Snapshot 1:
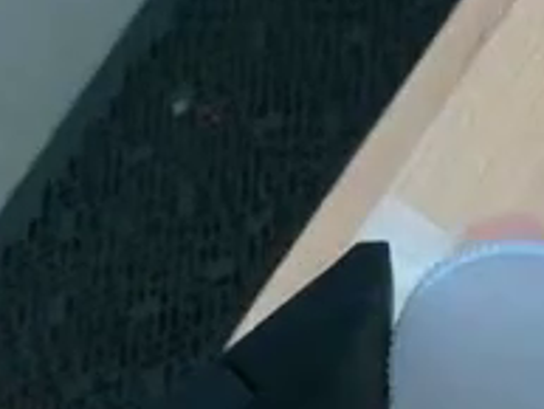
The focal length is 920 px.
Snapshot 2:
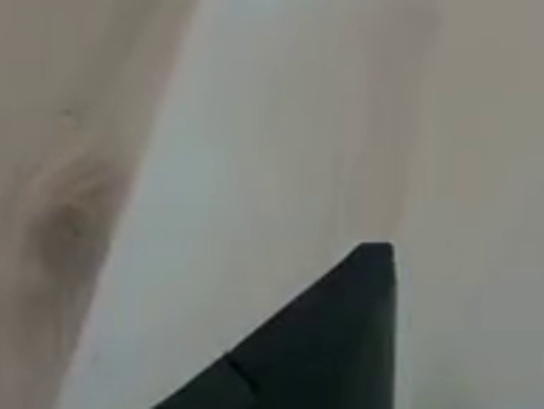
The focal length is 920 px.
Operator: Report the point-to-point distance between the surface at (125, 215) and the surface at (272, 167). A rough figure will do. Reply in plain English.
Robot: As the crow flies, the surface at (125, 215) to the surface at (272, 167) is 1 inch.
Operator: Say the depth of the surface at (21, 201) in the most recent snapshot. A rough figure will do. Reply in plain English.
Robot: From where the picture was taken, the surface at (21, 201) in the most recent snapshot is about 6 inches away.
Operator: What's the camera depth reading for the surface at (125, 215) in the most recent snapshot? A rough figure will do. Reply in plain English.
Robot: From where the picture was taken, the surface at (125, 215) in the most recent snapshot is about 6 inches away.
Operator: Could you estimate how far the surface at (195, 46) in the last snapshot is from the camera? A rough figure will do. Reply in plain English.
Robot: The depth at the surface at (195, 46) in the last snapshot is 7 inches.
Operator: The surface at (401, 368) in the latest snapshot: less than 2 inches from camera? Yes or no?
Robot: No
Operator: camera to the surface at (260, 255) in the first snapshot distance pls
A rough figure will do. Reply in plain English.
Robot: Looking through the camera, the surface at (260, 255) in the first snapshot is about 26 inches away.
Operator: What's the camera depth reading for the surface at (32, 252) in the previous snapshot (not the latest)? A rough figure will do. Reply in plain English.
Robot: The range from the camera to the surface at (32, 252) in the previous snapshot (not the latest) is 28 inches.
